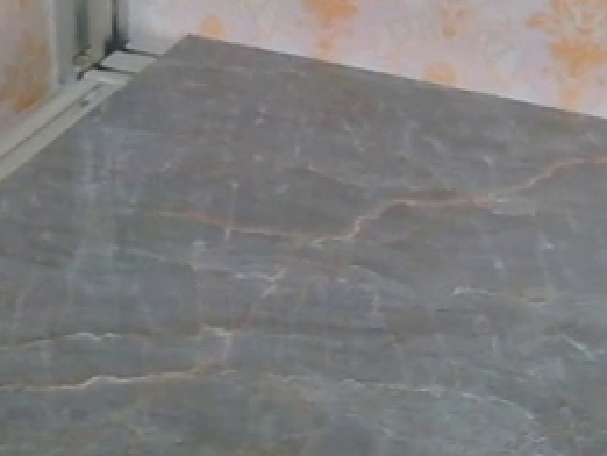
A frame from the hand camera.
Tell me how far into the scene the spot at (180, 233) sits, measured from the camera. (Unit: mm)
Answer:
About 362 mm.
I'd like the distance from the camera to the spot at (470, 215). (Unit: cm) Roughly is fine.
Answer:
About 39 cm.
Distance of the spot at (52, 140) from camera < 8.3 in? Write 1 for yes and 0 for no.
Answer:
0
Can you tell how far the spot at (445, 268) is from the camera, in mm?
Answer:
About 354 mm.
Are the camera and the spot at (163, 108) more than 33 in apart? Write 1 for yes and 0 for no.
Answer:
0
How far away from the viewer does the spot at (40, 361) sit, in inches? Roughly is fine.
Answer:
About 12 in.
